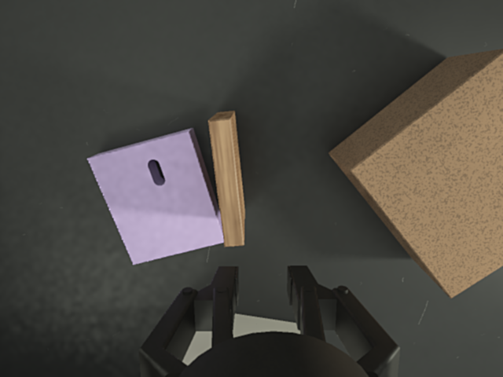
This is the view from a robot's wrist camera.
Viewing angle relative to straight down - 18°
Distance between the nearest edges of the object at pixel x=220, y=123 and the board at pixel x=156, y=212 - 8 millimetres
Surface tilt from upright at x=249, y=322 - 0°
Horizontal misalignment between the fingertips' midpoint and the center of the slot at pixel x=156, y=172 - 83 millimetres
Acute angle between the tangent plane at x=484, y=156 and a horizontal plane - 0°
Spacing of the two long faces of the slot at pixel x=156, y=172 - 9 millimetres
